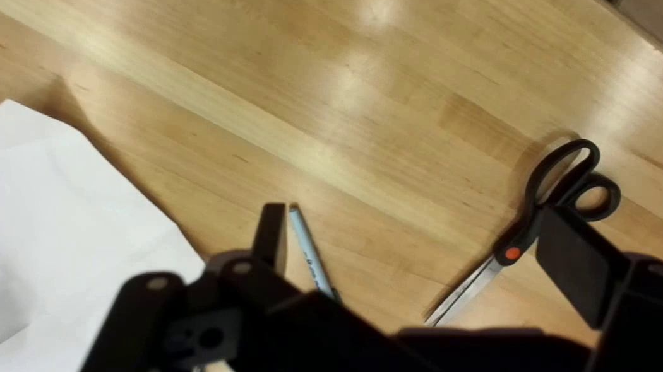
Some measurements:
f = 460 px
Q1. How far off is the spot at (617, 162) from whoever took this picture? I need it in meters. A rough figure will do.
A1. 0.35 meters

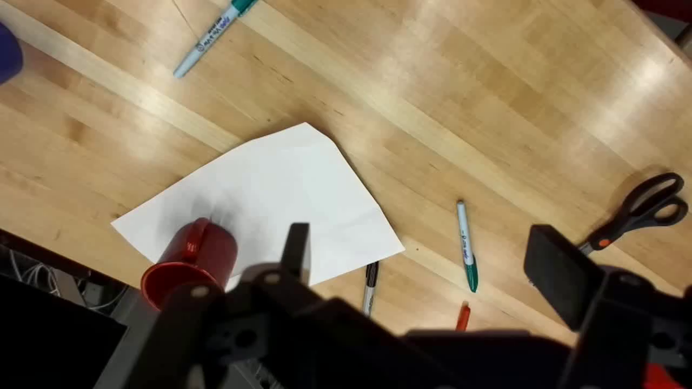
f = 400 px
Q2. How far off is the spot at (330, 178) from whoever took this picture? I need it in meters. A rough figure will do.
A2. 0.44 meters

